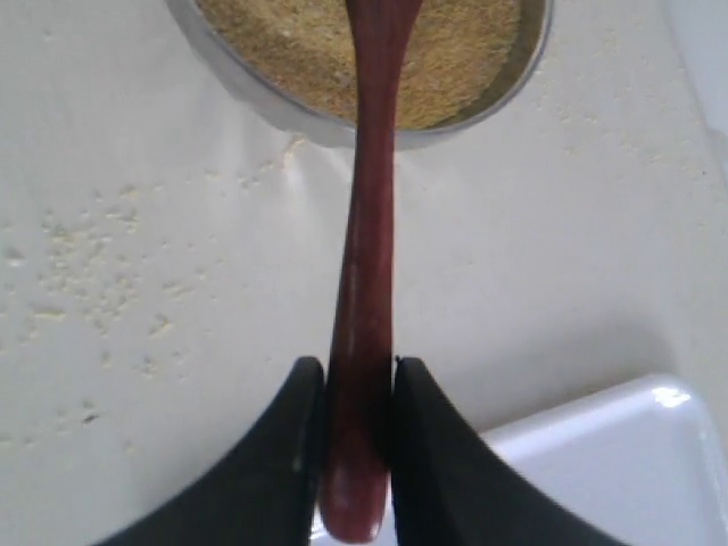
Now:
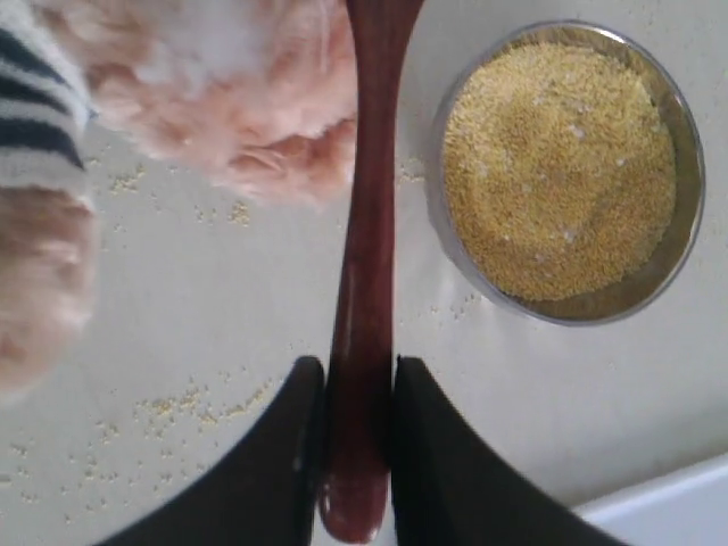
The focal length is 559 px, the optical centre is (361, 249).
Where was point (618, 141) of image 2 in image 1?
out of view
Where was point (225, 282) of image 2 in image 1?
out of view
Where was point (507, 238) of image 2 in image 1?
[288, 35]
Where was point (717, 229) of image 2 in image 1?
[586, 112]
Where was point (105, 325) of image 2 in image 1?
out of view
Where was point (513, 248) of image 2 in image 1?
[299, 53]
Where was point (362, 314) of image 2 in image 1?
moved
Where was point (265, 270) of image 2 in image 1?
out of view
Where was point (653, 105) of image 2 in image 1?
out of view
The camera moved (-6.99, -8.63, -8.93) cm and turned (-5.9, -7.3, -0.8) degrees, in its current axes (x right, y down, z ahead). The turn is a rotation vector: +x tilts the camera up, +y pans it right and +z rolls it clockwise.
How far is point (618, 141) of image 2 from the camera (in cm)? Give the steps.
Same point in image 1: out of view, so can't triangulate
Estimated depth: about 28.5 cm
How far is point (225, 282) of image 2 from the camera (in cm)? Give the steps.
Same point in image 1: out of view, so can't triangulate
Estimated depth: about 28.1 cm
